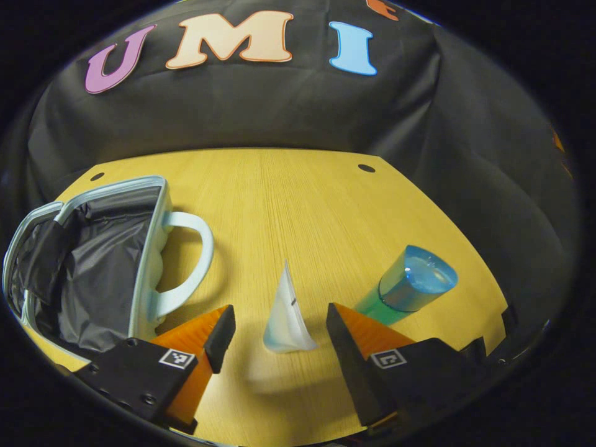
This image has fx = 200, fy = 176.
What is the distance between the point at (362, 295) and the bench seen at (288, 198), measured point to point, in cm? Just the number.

22.3

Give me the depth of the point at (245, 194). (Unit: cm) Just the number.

35.1

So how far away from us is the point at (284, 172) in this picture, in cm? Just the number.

43.7

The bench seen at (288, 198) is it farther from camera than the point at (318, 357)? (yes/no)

Yes.

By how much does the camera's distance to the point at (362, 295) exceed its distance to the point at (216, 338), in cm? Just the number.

12.9

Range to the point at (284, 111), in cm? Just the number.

48.7

